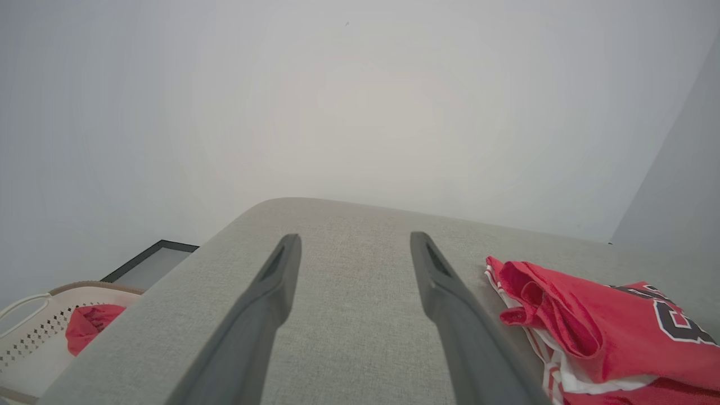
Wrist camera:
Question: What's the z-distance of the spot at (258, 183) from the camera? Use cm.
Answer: 82.0 centimetres

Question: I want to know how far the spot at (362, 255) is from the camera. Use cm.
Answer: 38.0 centimetres

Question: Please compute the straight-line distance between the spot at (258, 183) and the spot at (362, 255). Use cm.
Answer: 54.8 centimetres

